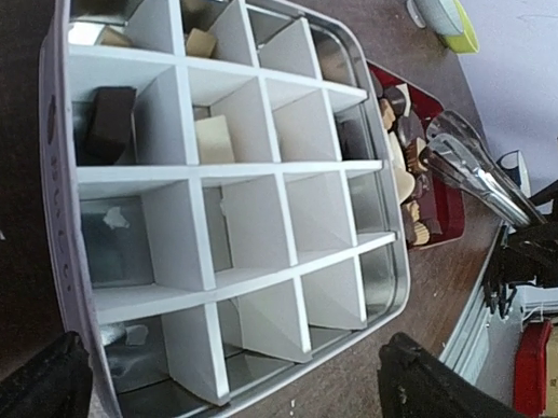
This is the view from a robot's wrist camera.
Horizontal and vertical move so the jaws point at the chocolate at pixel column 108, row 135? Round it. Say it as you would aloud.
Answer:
Left: five centimetres, then up: four centimetres.
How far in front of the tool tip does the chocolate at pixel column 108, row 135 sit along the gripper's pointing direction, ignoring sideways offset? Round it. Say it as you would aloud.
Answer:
Seven centimetres.
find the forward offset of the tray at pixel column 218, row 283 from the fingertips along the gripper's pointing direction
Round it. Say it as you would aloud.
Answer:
Four centimetres.
